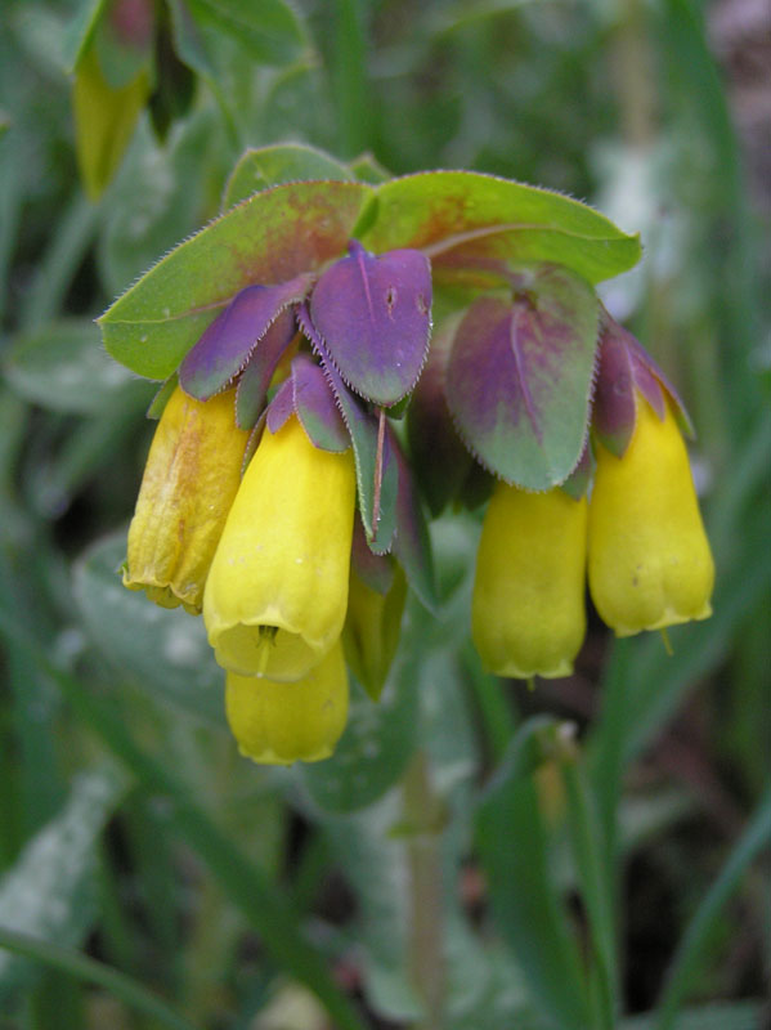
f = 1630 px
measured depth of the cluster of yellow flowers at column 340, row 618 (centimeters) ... 10
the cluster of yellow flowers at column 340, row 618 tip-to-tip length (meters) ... 0.04
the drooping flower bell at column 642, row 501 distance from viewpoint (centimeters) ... 11
